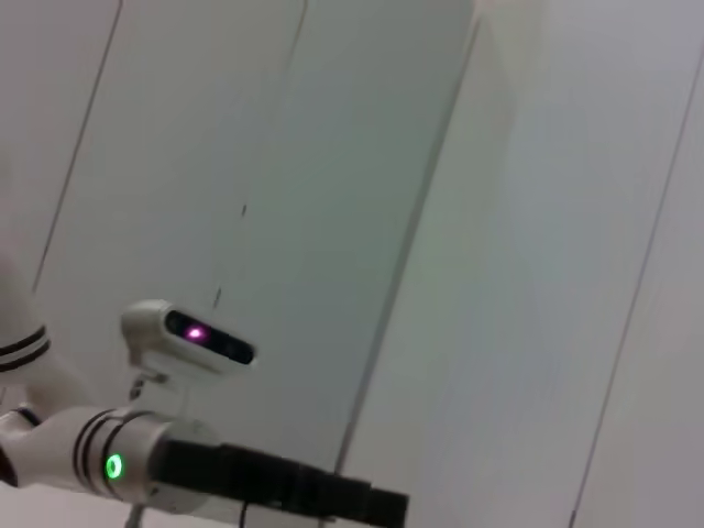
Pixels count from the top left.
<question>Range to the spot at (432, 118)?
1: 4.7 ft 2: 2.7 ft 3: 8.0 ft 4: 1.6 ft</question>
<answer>1</answer>
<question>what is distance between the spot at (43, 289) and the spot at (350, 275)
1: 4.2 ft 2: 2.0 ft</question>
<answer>2</answer>
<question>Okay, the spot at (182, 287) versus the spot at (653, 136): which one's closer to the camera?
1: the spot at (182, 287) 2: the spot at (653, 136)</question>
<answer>2</answer>
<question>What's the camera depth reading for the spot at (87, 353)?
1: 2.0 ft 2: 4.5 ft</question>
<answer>2</answer>
